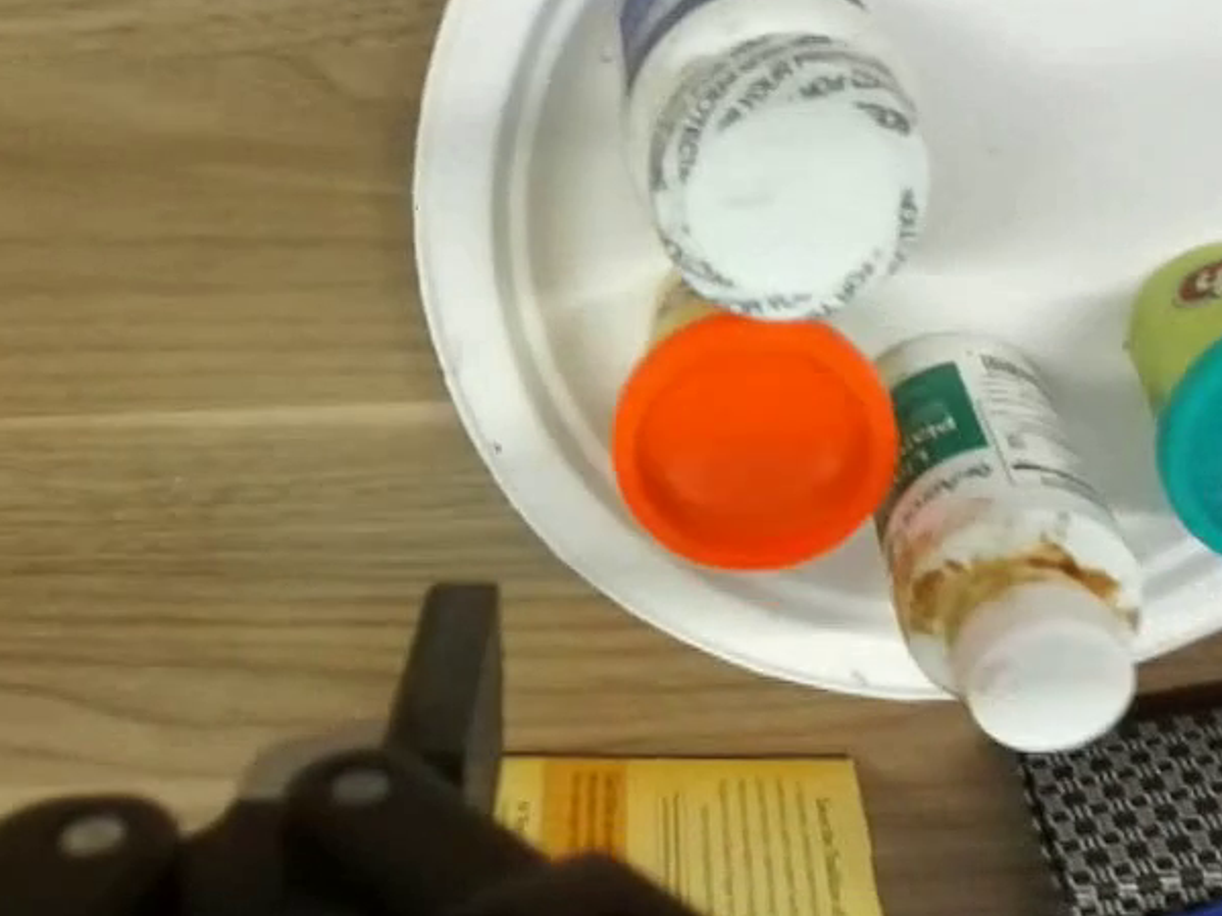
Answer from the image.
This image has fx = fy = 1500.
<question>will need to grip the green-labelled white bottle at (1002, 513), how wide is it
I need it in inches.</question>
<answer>around 1.5 in</answer>
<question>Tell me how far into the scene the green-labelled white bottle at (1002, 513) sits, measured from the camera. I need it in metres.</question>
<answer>around 0.251 m</answer>
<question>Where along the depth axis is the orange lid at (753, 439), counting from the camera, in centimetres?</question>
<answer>around 26.8 cm</answer>
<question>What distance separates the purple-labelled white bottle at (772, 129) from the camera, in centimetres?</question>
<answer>around 20.7 cm</answer>
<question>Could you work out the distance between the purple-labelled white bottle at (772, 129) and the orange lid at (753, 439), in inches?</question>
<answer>around 2.9 in</answer>
